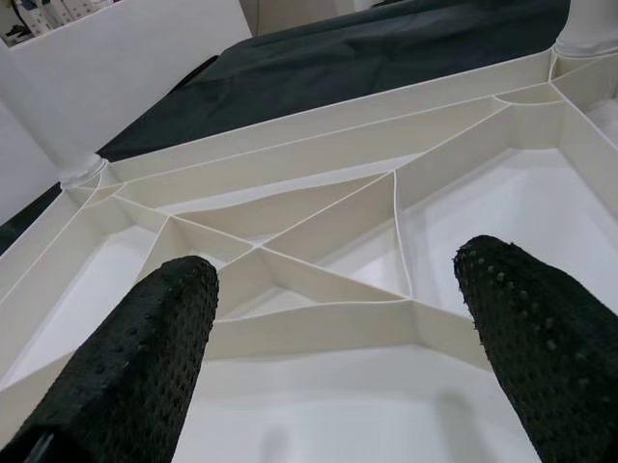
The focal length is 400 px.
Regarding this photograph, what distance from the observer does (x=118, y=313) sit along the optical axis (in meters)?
0.070

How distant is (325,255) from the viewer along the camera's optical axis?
22.2 centimetres

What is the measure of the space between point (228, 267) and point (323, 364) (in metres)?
0.069

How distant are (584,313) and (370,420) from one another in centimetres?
10.2

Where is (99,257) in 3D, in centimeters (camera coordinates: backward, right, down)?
(-30.1, -16.4, 2.0)

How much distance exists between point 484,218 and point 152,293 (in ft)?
0.591

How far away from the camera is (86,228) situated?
308 millimetres

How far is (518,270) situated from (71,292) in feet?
0.947

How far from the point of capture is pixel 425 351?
16.1cm

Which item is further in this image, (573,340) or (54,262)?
(54,262)

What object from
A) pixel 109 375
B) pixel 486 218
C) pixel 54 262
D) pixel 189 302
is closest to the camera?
pixel 109 375

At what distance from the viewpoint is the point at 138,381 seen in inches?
2.36

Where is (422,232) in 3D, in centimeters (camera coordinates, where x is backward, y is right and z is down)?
(-21.1, 5.9, 0.1)

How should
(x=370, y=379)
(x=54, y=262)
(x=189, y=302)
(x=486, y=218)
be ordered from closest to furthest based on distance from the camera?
(x=189, y=302) → (x=370, y=379) → (x=486, y=218) → (x=54, y=262)

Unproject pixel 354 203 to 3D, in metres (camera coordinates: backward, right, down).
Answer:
(-0.216, 0.024, -0.016)

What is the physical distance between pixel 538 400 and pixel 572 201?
165mm

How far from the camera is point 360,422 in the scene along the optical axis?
0.481 ft

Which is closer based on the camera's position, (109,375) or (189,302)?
(109,375)

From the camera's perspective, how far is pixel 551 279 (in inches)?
2.93

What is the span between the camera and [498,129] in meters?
0.239

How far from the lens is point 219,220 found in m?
0.260

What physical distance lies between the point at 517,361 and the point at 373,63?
1.576 ft

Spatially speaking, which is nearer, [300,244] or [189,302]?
[189,302]
